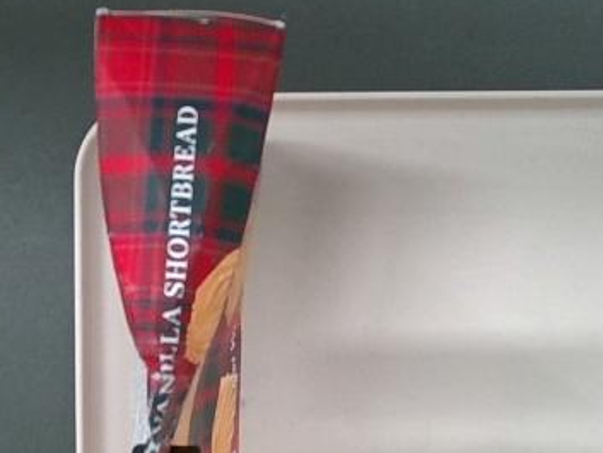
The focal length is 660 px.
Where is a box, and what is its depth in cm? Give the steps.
Location: (185, 229)
Edge pixels: (183, 443), (190, 10)
Size in pixels = sqrt((190 - 183)^2 + (443 - 10)^2) = 433 px
True size: about 9.4 cm
Depth = focal length * true size / size in pixels = 660 * 9.4 / 433 = 14.3 cm
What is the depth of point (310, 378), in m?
0.279
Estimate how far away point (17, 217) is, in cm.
28.3
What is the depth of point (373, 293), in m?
0.280
